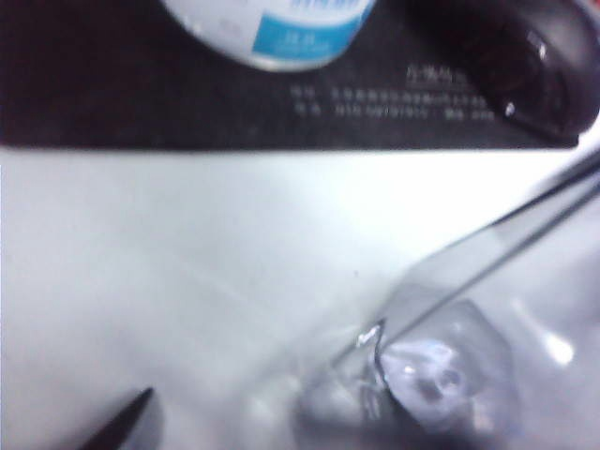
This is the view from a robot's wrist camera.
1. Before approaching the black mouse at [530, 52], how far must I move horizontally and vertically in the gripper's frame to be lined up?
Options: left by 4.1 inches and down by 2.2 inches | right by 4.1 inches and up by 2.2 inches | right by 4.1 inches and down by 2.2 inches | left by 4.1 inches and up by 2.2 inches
right by 4.1 inches and up by 2.2 inches
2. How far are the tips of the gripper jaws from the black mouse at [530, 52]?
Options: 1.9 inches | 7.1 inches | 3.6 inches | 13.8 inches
7.1 inches
